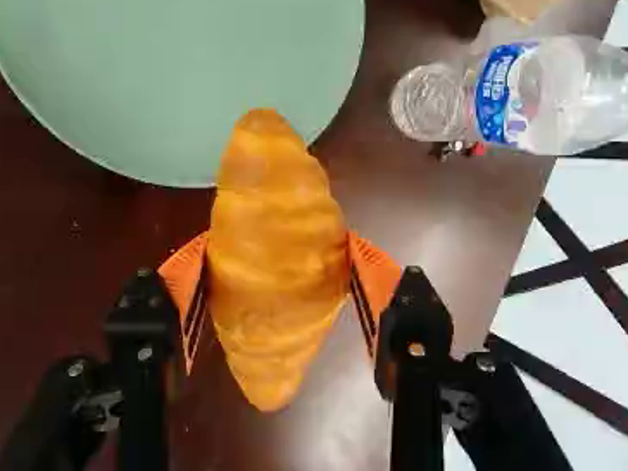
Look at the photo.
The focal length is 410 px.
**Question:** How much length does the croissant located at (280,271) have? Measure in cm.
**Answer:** 13.5 centimeters

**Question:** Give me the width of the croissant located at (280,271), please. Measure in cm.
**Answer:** 5.8 centimeters

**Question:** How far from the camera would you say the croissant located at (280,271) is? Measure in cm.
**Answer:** 16.2 centimeters

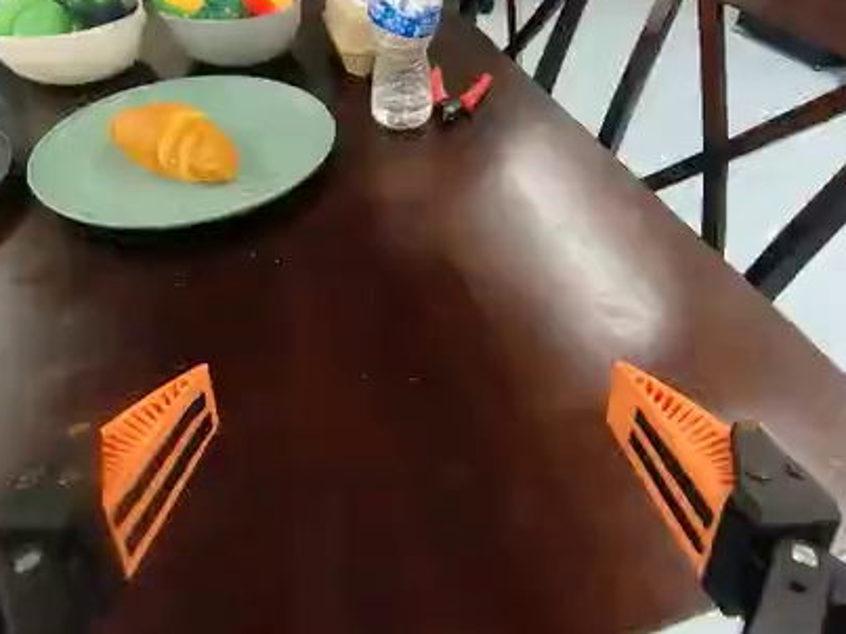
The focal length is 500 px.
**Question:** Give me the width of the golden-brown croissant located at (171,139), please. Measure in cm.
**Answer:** 6.3 centimeters

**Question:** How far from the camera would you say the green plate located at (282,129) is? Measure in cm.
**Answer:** 48.1 centimeters

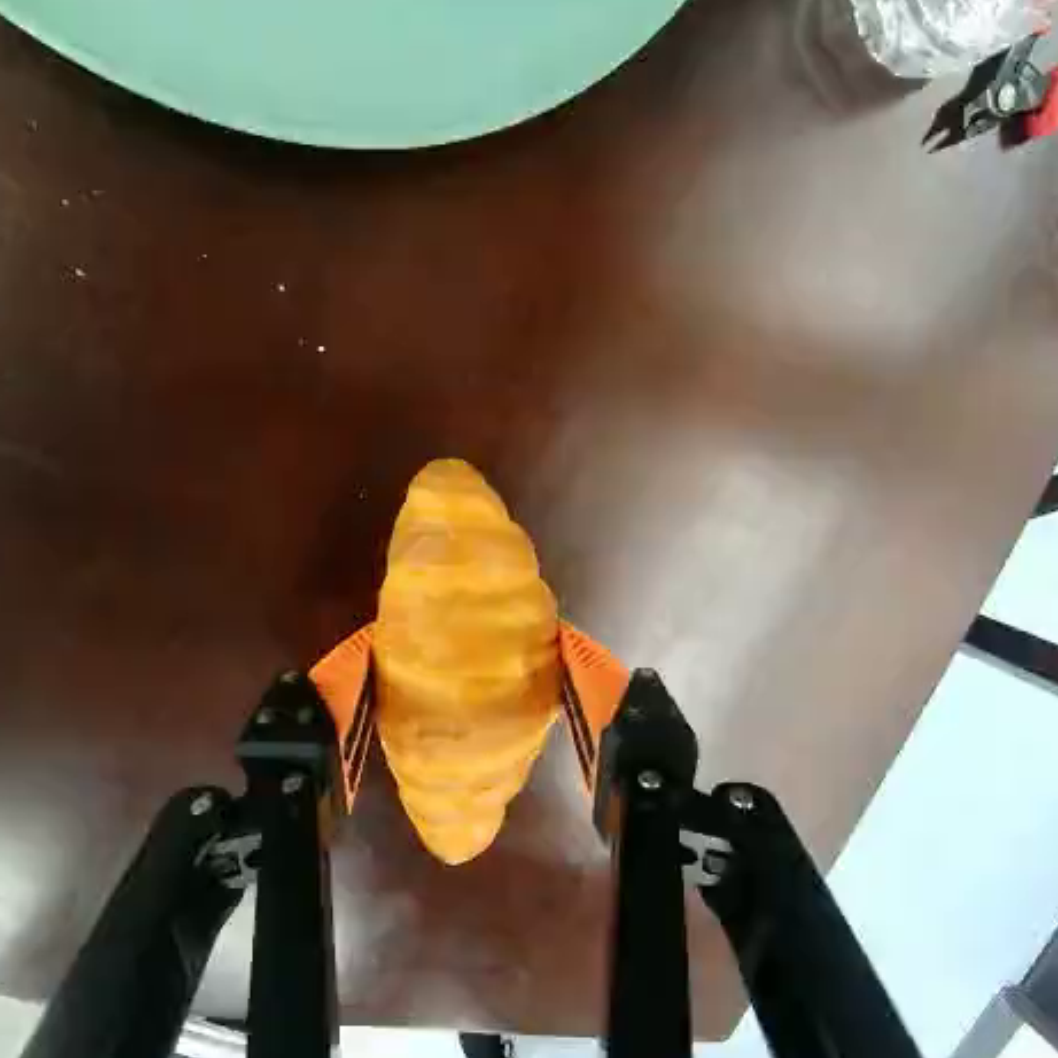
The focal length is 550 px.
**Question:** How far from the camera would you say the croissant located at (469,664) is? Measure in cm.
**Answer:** 16.2 centimeters

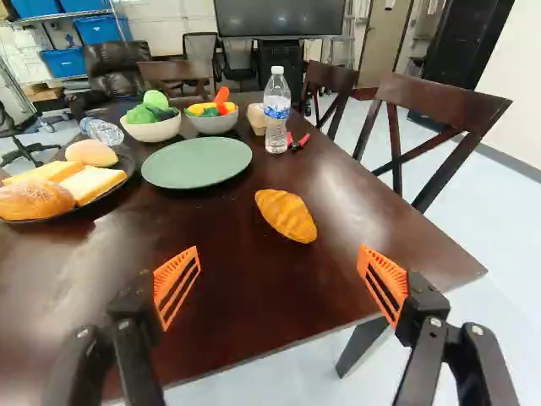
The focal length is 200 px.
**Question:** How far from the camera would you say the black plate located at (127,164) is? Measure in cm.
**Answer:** 49.3 centimeters

